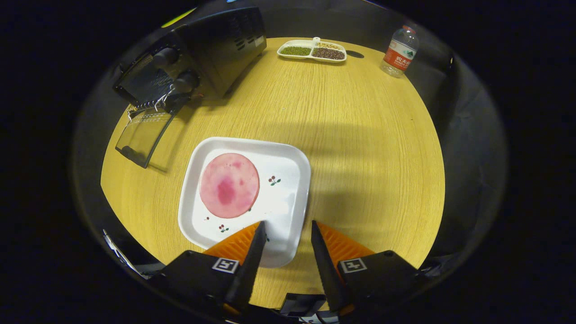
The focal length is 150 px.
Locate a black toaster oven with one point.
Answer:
(211,49)

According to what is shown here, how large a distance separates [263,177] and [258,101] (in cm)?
13.6

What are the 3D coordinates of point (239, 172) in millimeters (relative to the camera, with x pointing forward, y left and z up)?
(160, 61, -11)

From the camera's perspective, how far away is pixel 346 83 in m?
0.20

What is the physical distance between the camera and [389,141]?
0.16 meters

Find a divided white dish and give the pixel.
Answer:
[312,50]

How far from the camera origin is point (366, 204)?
0.13 meters

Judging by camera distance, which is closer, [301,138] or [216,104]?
[301,138]

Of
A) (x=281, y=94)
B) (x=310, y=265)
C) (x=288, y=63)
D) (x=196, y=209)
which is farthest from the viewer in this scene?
(x=288, y=63)

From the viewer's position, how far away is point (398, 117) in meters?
0.17

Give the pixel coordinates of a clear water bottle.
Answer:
(399, 51)

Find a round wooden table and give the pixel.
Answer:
[360,135]

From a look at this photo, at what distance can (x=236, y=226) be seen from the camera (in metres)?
0.14

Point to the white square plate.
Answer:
(288, 180)

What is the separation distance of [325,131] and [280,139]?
5.5 cm

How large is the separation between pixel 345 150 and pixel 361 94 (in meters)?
0.13

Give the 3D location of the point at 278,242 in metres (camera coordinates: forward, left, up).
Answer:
(0.130, 0.014, -0.094)

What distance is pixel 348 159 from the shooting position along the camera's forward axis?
15.3cm

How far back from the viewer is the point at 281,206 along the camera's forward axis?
0.472 ft

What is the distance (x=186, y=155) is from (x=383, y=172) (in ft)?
0.90

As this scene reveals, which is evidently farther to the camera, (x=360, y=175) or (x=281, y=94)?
(x=281, y=94)

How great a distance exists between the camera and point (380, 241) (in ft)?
0.38
